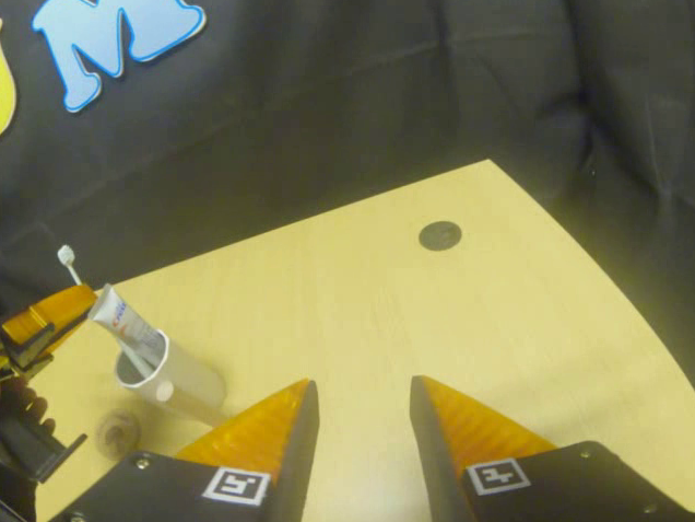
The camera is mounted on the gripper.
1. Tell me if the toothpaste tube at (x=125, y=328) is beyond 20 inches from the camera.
no
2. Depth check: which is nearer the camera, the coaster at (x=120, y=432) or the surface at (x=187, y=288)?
the coaster at (x=120, y=432)
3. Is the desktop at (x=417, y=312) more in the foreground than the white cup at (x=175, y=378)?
no
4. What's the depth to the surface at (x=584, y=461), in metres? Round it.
approx. 0.07 metres
